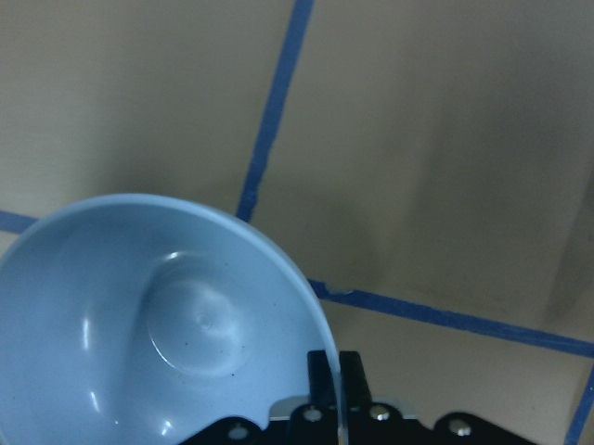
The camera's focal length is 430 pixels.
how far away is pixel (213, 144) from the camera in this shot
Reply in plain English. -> Pixel (213, 144) is at a depth of 20.4cm.
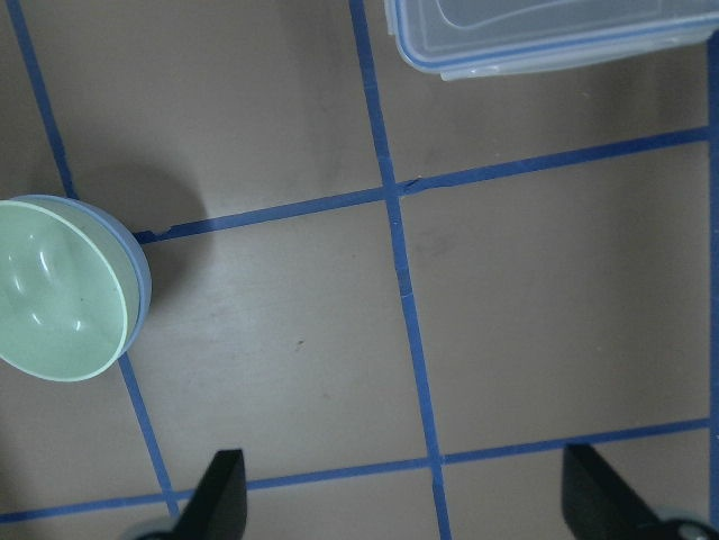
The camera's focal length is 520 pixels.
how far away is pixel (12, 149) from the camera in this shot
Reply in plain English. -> Pixel (12, 149) is at a depth of 40.0cm.
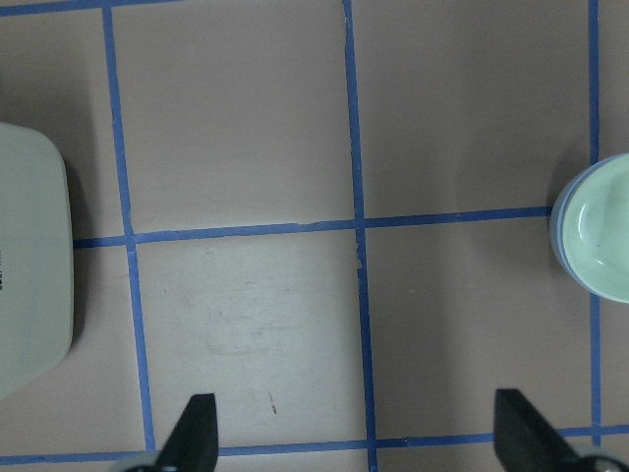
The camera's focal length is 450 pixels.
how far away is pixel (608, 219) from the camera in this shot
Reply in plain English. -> Pixel (608, 219) is at a depth of 45.0cm.
